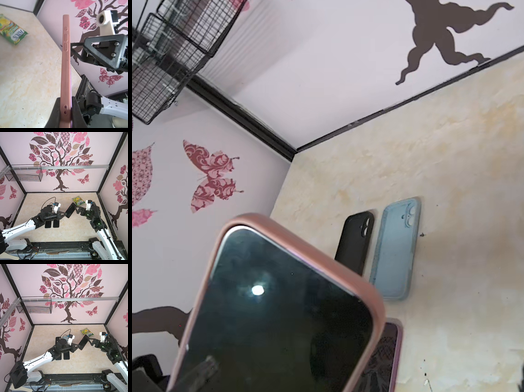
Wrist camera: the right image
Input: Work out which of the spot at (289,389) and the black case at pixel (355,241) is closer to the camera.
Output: The spot at (289,389).
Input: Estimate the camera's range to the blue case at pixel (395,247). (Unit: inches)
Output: About 19 in.
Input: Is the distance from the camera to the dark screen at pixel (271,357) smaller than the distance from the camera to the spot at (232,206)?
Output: Yes.
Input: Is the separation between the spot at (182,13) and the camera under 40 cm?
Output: No.
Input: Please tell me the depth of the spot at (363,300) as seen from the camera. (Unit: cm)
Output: About 11 cm.
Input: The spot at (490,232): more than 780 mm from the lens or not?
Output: No.
